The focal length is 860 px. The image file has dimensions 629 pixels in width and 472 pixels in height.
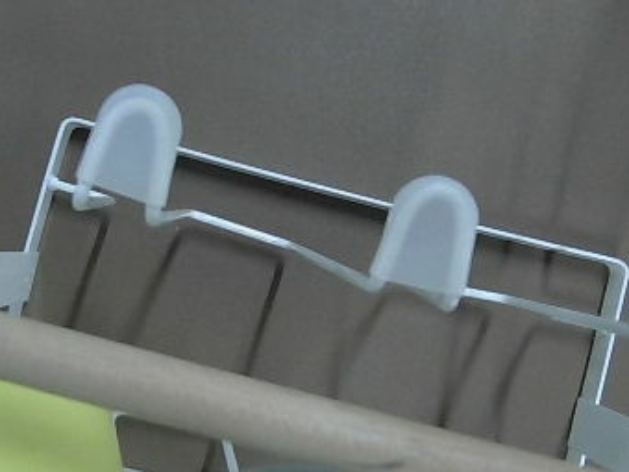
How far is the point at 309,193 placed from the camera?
34.4cm

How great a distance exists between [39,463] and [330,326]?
16.2cm

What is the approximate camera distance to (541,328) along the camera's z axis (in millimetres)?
352

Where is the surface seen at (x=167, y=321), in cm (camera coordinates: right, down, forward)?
(-5.9, 3.4, 33.7)

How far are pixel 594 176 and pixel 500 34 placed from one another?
6.9cm

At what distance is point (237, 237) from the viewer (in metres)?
0.34

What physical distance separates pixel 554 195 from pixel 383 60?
0.09 meters

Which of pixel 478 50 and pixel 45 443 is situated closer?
pixel 45 443

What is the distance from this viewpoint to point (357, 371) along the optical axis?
344 millimetres

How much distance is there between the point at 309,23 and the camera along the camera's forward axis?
34.8 cm

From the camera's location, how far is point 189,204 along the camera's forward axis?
338mm

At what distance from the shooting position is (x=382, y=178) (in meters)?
0.35

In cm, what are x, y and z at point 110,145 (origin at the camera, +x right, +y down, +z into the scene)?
(-4.5, -2.0, 18.6)

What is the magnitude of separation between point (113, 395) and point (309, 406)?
1.55 inches

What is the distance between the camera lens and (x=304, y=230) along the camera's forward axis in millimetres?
343

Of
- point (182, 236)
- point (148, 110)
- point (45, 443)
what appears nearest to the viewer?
point (148, 110)

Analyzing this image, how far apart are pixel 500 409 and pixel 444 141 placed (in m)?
0.11

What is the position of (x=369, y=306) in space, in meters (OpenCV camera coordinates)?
(0.022, 0.028, 0.345)

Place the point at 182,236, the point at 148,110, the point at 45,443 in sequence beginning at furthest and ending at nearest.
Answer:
the point at 182,236 > the point at 45,443 > the point at 148,110

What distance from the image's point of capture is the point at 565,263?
1.160ft

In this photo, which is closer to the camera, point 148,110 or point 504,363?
point 148,110

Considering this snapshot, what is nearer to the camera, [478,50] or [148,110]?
[148,110]

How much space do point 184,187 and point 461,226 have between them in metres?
0.17
